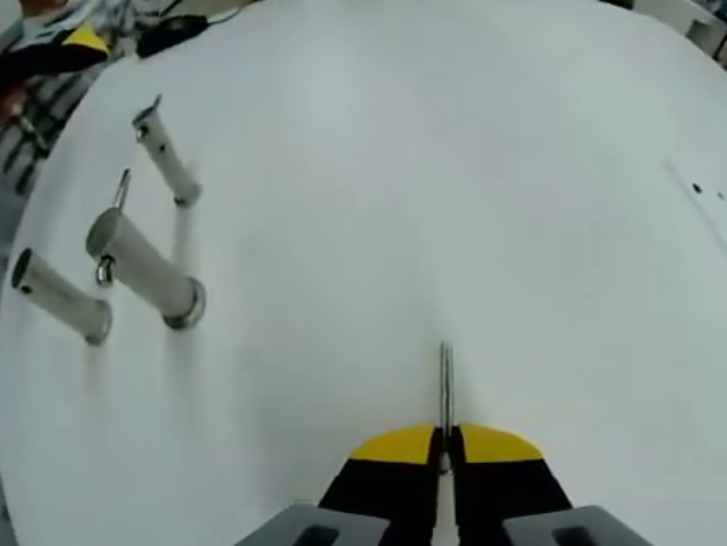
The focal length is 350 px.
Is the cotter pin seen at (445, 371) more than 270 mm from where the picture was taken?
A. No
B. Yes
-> A
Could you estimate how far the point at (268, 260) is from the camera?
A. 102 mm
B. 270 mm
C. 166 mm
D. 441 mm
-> C
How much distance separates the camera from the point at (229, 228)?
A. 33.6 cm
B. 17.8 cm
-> B
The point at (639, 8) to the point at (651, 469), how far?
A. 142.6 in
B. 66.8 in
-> A
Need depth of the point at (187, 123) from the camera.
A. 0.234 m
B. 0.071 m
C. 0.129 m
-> A
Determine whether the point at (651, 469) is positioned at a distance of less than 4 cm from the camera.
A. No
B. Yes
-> A
